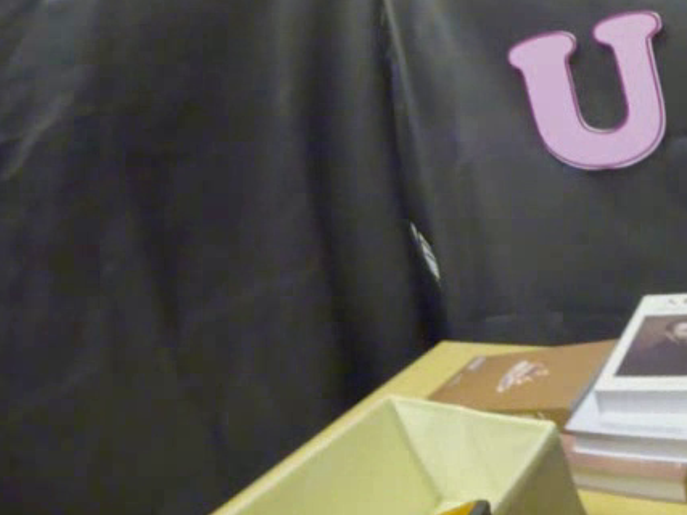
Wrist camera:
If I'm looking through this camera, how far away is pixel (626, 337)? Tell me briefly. 54.3 cm.
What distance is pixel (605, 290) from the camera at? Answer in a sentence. It's about 90.6 cm away.
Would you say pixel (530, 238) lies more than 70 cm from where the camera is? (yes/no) Yes
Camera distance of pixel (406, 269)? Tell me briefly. Roughly 113.5 cm from the viewpoint.
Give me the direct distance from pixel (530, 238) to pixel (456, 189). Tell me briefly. ~20.9 cm
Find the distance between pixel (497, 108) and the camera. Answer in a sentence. That's 99.3 cm.
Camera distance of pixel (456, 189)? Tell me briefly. 111.4 cm, roughly.
